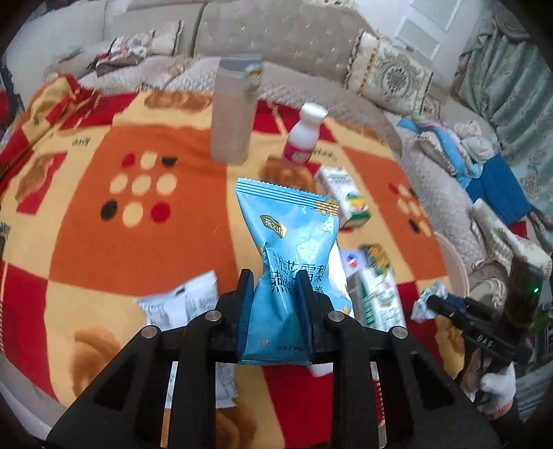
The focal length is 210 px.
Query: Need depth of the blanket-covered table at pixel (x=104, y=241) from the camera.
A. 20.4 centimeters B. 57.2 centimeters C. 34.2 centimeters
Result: A
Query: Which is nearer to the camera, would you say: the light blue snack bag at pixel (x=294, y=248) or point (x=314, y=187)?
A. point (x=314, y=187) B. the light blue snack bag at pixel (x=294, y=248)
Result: B
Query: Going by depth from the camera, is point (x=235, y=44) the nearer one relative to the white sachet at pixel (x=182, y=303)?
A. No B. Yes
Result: A
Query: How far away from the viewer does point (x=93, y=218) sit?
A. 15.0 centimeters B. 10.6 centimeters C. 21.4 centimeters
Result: C
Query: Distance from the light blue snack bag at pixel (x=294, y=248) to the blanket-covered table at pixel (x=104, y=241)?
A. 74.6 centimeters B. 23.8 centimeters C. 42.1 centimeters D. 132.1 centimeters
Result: B
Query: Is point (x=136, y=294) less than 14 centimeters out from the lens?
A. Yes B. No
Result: B
